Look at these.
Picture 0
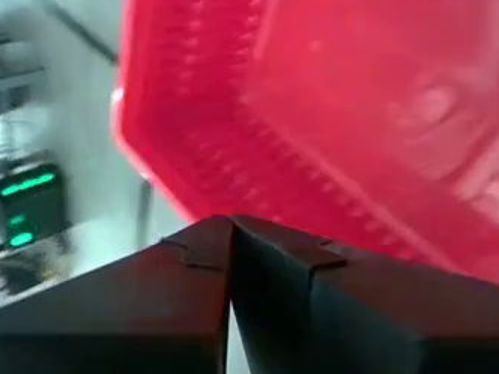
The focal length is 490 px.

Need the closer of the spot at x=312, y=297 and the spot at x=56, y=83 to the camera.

the spot at x=312, y=297

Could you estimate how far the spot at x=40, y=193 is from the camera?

It's roughly 2.47 metres from the lens.

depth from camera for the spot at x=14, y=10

Somewhere near 2.31 metres.

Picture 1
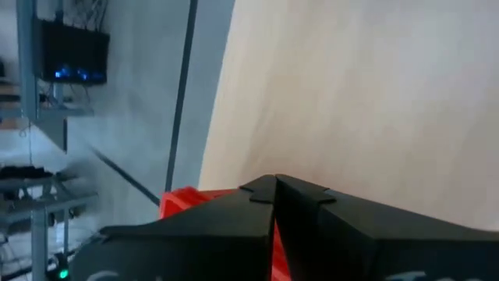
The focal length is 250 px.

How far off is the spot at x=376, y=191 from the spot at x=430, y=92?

Estimated: 0.07 metres.

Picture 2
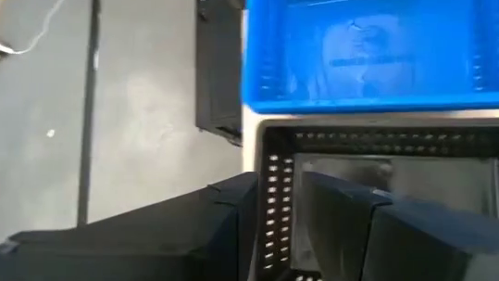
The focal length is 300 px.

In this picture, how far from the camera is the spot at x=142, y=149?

Around 1.14 metres.

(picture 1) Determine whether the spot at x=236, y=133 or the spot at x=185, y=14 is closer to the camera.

The spot at x=236, y=133 is nearer.

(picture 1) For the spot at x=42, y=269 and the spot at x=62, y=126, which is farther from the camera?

The spot at x=62, y=126 is farther.

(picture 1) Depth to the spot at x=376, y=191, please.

It's about 0.17 metres away.

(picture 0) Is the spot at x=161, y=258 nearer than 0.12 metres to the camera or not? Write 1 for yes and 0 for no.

1

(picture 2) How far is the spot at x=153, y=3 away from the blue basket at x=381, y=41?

Around 1.20 metres.

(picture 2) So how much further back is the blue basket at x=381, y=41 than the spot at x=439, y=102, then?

By about 0.11 metres.

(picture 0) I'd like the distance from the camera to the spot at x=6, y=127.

It's about 2.73 metres away.

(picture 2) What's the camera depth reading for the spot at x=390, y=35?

Close to 0.31 metres.

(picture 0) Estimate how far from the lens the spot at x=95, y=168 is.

The spot at x=95, y=168 sits about 2.26 metres away.

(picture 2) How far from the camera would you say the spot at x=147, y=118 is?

It's 1.16 metres away.

